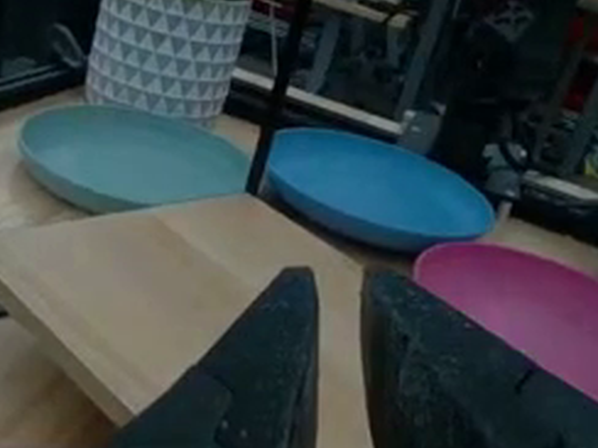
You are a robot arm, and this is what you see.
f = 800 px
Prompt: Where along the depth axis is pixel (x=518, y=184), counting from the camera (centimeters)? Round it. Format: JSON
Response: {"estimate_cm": 79}

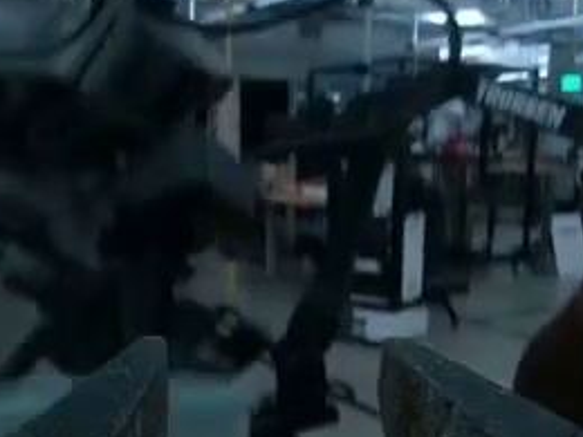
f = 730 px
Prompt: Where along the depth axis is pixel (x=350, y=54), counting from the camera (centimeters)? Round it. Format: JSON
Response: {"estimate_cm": 521}

